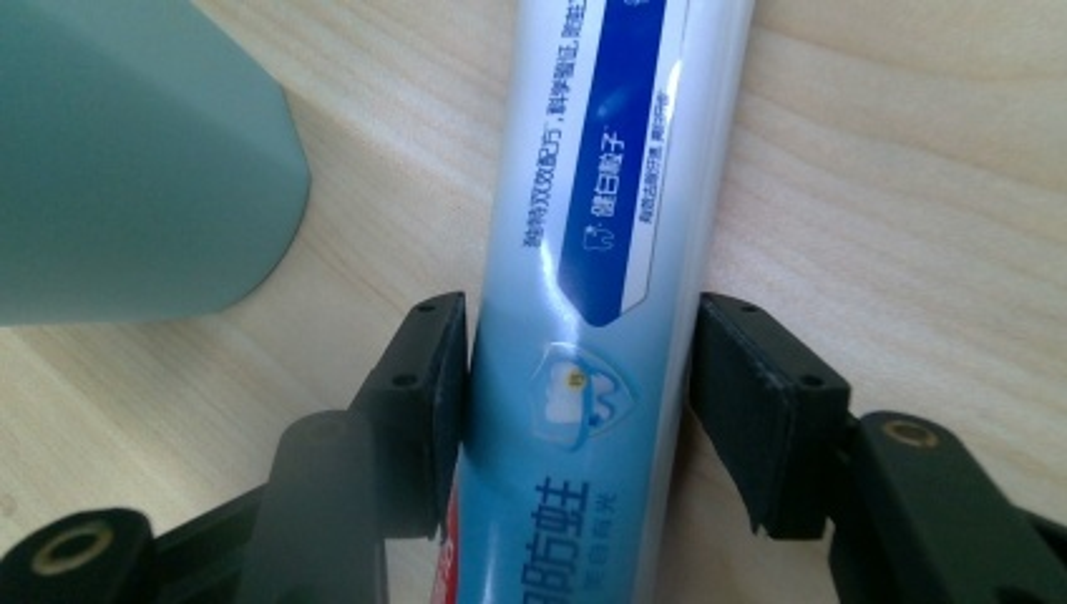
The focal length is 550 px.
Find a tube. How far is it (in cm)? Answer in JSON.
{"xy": [627, 64], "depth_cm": 9.3}
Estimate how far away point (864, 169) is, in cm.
10.7
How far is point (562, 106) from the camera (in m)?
0.09
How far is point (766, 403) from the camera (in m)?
0.07
